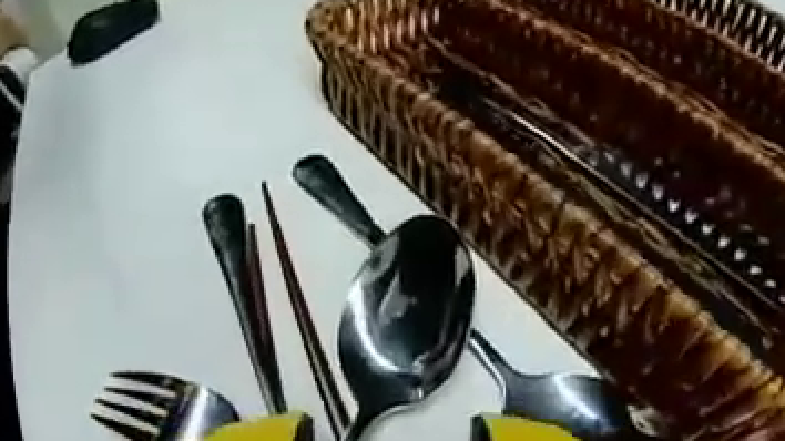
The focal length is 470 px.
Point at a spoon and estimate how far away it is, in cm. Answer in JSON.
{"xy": [406, 322], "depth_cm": 14.1}
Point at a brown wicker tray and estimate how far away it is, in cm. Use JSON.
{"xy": [766, 251], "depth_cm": 13.8}
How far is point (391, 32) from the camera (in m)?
0.259
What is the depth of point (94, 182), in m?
0.234
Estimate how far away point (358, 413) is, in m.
0.135
